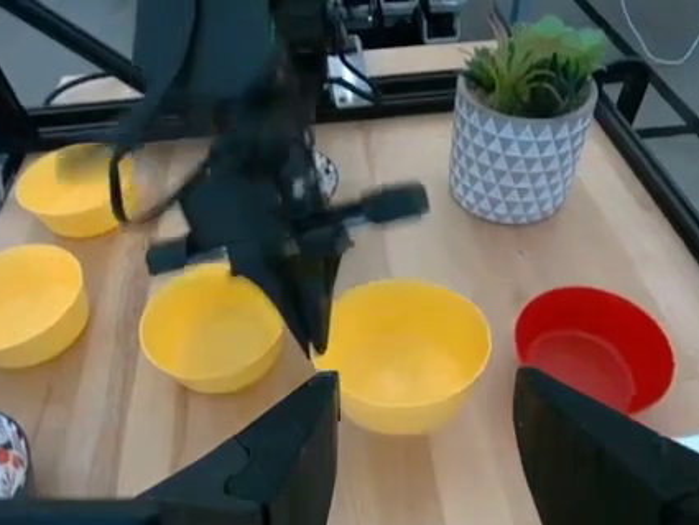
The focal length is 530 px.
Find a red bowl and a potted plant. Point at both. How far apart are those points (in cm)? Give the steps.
Red bowl: at (589, 338), depth ≈ 46.0 cm
Potted plant: at (527, 91), depth ≈ 46.7 cm
Offset in the image plane ≈ 22.3 cm
Depth offset = 46.7 - 46.0 = 0.7 cm
Straight-line distance = sqrt(offset in the image plane^2 + depth offset^2) = sqrt(22.3^2 + 0.7^2) = 22.3 cm
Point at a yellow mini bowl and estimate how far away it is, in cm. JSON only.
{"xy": [209, 328], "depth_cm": 47.0}
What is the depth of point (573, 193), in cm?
58.8
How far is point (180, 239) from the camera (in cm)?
33.6
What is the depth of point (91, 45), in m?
0.588
